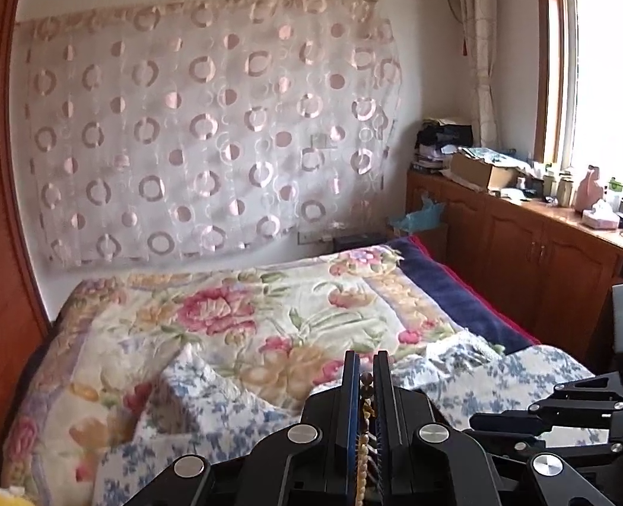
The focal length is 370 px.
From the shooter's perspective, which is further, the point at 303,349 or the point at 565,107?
the point at 565,107

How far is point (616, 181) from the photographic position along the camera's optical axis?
120.6 cm

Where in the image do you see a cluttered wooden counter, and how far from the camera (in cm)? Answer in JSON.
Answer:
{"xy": [575, 224], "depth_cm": 121.7}

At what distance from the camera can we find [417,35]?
2012 mm

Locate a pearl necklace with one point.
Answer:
[359,467]

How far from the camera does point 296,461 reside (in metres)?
0.072

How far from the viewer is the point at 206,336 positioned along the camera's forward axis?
1060 millimetres

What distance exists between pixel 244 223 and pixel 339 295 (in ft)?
3.500

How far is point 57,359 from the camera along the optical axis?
2.745ft

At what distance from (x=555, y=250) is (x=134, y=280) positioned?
1.743m

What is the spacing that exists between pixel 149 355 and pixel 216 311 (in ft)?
0.954

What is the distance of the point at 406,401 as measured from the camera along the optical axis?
91mm

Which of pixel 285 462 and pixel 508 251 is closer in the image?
pixel 285 462

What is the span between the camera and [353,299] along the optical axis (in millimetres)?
1229

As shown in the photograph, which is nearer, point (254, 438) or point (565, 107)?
point (254, 438)

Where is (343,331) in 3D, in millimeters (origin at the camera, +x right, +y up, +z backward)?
(93, -231, -1061)

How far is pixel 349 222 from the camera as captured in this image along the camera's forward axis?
2307mm

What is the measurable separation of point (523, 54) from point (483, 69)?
0.280m

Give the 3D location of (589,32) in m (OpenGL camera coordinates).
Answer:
(1.460, 1.274, -1.300)
